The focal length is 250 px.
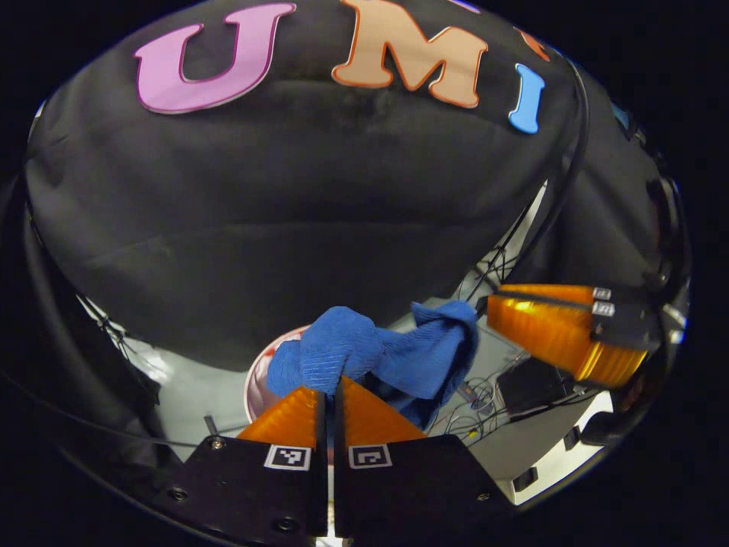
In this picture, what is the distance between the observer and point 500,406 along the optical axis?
3.012 feet

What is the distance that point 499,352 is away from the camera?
104.4 centimetres

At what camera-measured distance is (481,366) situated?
100.6 cm

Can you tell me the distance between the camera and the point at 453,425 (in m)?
0.90
